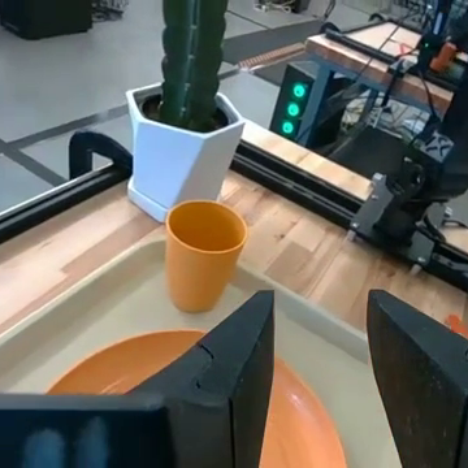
Along the approach direction, how far is the orange-tan plate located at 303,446 past the fingertips?
approx. 18.4 cm
how far do I still have to push forward to be even with the orange cup located at 204,226
approx. 32.2 cm
How far does the orange cup located at 204,226 sit to either side of the jaws?
left by 9.8 cm
The orange-tan plate: how far above or below the gripper axis, as the wrist camera sees it?
down by 23.9 cm
